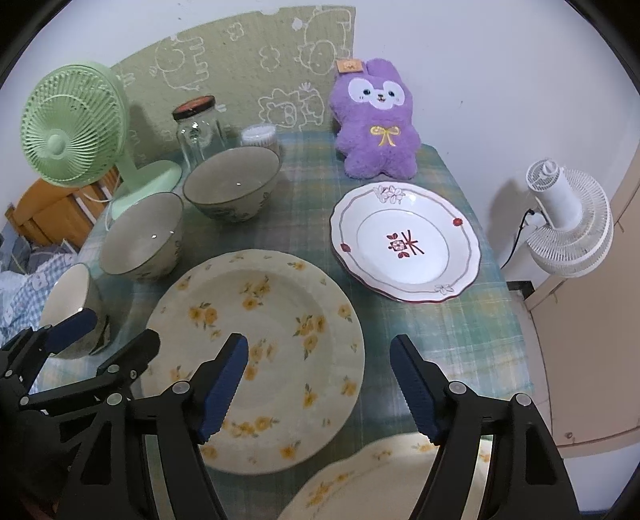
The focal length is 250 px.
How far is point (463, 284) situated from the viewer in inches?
8.44

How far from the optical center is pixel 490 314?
0.23 m

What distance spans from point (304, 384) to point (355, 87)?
39.0 centimetres

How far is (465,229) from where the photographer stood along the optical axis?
25.7cm

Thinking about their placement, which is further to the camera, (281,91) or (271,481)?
(281,91)

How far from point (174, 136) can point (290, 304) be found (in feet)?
1.55

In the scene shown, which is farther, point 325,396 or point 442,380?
point 325,396

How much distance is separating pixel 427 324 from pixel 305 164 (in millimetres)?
310

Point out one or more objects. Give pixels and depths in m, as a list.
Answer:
- red-trimmed plate (404, 243): 0.277 m
- scalloped floral plate (384, 476): 0.141 m

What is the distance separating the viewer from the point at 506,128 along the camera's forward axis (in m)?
0.36

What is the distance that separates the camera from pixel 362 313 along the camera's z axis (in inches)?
9.33

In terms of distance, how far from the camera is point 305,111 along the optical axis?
15.56 inches

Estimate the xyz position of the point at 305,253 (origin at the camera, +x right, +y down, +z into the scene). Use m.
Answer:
(-0.015, -0.023, 0.280)

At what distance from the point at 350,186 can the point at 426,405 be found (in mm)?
325

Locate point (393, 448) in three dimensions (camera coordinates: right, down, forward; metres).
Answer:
(0.055, 0.127, 0.141)

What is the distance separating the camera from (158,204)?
0.841 feet

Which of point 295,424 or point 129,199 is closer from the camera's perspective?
point 295,424

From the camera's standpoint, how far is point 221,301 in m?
0.23
